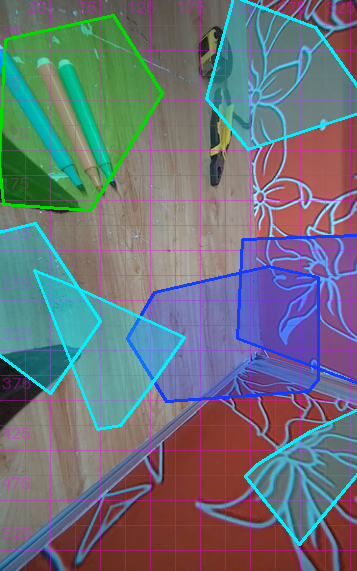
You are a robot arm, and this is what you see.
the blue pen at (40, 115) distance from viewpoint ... 19.4 centimetres
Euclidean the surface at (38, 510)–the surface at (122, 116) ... 47.0 centimetres
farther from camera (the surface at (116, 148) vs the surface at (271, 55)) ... The surface at (271, 55)
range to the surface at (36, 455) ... 22.5 centimetres
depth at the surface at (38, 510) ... 23.0 centimetres
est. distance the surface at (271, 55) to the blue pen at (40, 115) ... 53.9 centimetres
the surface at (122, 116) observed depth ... 26.1 centimetres
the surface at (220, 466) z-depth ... 35.2 centimetres
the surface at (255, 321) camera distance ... 53.5 centimetres
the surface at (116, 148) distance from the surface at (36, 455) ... 36.4 centimetres
